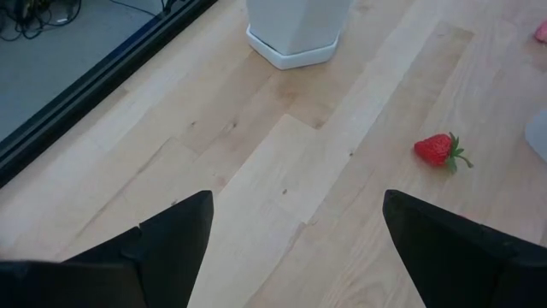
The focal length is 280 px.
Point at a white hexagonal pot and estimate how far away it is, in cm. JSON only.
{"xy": [295, 26], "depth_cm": 30.1}
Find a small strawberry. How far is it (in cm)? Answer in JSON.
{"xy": [438, 150], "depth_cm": 28.3}
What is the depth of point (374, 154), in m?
0.31
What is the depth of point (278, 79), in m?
0.36
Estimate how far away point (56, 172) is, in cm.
31.3
